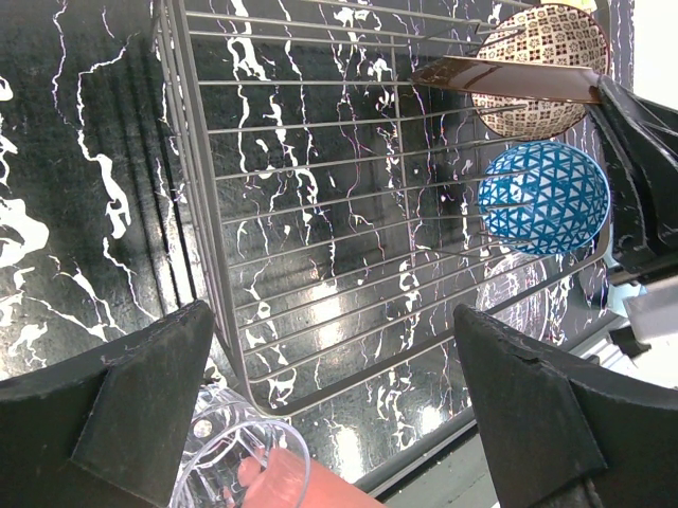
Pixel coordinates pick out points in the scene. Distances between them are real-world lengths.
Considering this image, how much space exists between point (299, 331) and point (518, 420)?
0.26m

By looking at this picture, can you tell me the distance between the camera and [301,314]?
350 millimetres

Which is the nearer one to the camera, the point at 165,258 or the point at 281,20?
the point at 165,258

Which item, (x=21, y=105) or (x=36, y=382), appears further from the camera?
(x=21, y=105)

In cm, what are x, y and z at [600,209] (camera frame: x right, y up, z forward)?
(23.8, 4.5, 37.5)

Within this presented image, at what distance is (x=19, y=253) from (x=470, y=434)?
49.6cm

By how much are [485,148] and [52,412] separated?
0.48 metres

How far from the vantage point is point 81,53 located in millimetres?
243

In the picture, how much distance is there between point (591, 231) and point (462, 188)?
0.441ft

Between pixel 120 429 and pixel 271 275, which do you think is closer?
pixel 120 429

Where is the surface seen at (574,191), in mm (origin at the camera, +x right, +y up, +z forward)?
(235, 67, 412)

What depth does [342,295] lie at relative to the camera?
0.37 m

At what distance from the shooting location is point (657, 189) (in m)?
0.24

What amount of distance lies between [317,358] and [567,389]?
30.0 centimetres

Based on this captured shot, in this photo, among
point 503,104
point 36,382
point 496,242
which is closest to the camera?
point 36,382

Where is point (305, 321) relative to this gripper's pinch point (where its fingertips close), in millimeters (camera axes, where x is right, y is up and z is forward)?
(-28, -35, 204)

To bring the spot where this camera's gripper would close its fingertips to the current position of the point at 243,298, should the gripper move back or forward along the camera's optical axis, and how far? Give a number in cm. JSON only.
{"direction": "forward", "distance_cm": 16.8}

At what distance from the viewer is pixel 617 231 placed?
0.26 m

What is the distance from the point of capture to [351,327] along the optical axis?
382 millimetres

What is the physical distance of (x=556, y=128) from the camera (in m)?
0.37

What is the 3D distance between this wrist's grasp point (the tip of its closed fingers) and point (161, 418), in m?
0.07

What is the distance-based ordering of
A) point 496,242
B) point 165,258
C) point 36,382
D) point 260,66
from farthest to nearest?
point 496,242 → point 260,66 → point 165,258 → point 36,382

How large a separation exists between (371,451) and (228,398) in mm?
177

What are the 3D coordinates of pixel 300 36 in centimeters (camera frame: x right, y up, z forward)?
(-3.2, 17.6, 32.5)

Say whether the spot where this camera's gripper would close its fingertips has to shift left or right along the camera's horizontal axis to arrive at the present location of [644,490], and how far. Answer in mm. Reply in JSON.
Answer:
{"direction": "right", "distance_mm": 48}

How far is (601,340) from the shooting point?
0.71 meters

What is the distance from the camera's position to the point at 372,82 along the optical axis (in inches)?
14.43
